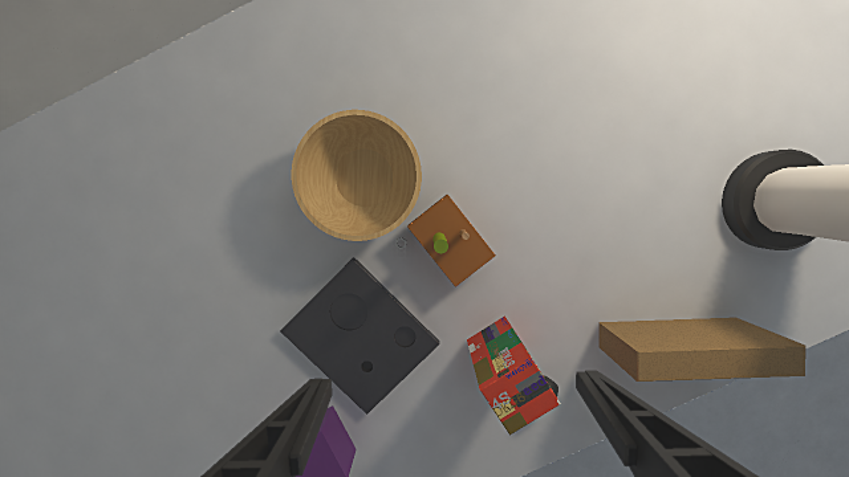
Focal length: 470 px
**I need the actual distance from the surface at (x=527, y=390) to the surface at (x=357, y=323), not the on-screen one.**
roughly 18 cm

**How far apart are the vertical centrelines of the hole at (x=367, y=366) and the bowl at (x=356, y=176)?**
roughly 18 cm

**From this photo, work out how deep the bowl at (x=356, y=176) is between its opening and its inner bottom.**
roughly 5 cm

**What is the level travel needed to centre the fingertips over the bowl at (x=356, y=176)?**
roughly 9 cm

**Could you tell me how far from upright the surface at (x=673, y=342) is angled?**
roughly 0 deg

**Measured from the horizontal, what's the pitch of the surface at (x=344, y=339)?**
roughly 0 deg

